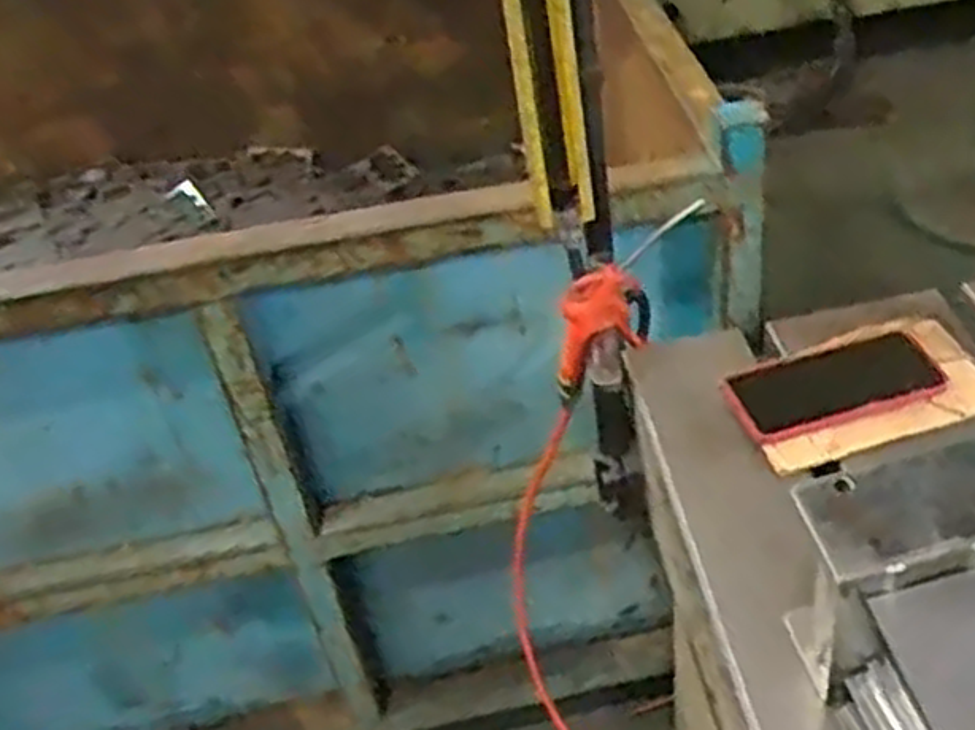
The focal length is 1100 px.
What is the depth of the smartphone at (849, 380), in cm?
87.5
